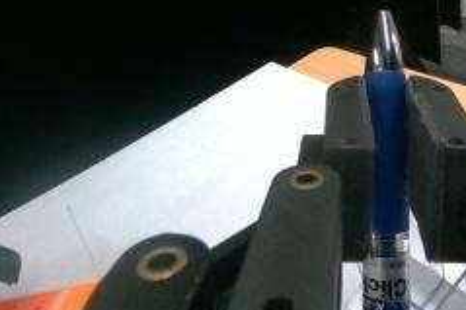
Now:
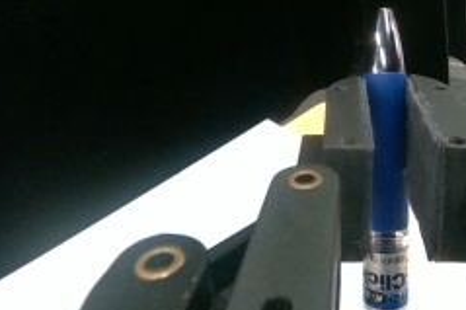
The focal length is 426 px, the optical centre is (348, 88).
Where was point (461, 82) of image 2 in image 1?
[454, 49]
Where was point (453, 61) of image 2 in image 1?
[445, 28]
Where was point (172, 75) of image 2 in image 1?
[180, 40]
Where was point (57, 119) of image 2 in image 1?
[77, 81]
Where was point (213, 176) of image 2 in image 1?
[227, 108]
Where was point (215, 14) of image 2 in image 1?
out of view
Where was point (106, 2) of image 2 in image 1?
out of view
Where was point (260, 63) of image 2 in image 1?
[261, 29]
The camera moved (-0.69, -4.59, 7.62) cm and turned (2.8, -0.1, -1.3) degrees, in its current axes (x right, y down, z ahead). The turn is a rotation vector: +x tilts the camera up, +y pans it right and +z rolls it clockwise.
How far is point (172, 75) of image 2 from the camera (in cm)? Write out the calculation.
Match in image 1: (180, 40)
Lens distortion: small
Without the rotation = (180, 40) rotated by (-2.8, 0.1, 1.3) degrees = (183, 57)
Parallax in y = 57 - 75 = -18 px
Pixels from centre = 57 - 88 = -31 px
Depth = (focal length * move down - pixels from centre * move ahead) / parallax = (426 * (-4.59) - (-31) * 7.62) / (-18) = (-1955.34 - (-236.22)) / (-18) = -1719.12 / (-18) = 95.5 cm
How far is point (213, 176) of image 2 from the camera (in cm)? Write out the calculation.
Match in image 1: (227, 108)
Lens distortion: small
Without the rotation = (227, 108) rotated by (-2.8, 0.1, 1.3) degrees = (227, 126)
Parallax in y = 126 - 176 = -50 px
Pixels from centre = 126 - 88 = 38 px
Depth = (focal length * move down - pixels from centre * move ahead) / parallax = (426 * (-4.59) - 38 * 7.62) / (-50) = (-1955.34 - 289.56) / (-50) = -2244.9 / (-50) = 44.9 cm
